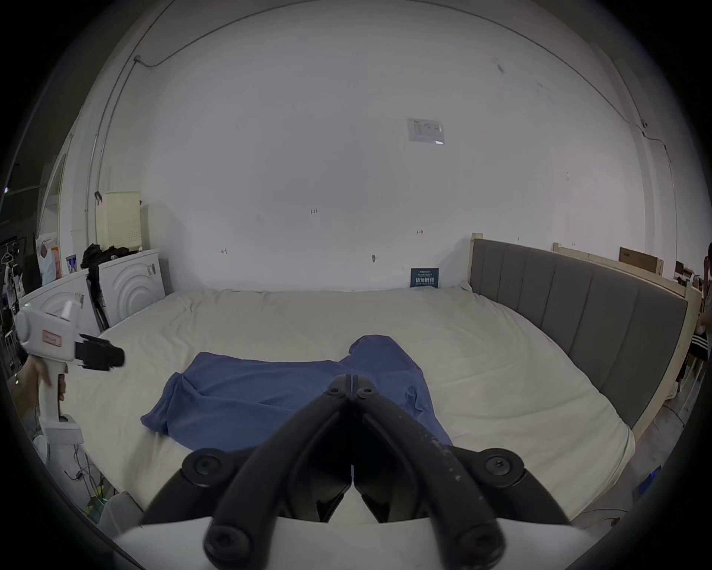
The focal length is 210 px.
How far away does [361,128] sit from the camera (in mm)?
1014

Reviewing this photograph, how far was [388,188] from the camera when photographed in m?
1.113

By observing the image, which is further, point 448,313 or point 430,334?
point 448,313

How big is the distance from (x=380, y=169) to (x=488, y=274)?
82.2cm

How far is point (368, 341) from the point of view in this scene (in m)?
0.590

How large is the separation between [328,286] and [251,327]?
0.597 m

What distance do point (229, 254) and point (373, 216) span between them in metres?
0.956

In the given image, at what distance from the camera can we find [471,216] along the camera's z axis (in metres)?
1.134

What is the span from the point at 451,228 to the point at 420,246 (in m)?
0.225

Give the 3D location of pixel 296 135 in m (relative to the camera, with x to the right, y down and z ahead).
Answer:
(-0.362, -0.900, 1.023)

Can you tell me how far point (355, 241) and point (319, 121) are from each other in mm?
779

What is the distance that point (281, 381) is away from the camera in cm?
46.3

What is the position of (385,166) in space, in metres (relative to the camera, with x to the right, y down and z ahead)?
(0.169, -0.682, 1.078)

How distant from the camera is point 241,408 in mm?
365

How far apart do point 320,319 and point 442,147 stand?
1195 mm

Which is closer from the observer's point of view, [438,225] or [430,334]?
[430,334]

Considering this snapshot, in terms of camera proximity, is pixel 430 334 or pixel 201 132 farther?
pixel 201 132

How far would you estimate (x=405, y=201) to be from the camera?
113.0cm

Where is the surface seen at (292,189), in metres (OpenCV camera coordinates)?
(-0.378, -0.567, 1.117)

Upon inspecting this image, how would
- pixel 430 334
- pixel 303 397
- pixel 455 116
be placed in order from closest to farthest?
1. pixel 303 397
2. pixel 430 334
3. pixel 455 116

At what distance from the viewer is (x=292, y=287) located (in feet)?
4.166

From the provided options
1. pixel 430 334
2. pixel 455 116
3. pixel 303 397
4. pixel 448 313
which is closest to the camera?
pixel 303 397

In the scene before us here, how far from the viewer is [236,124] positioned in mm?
980
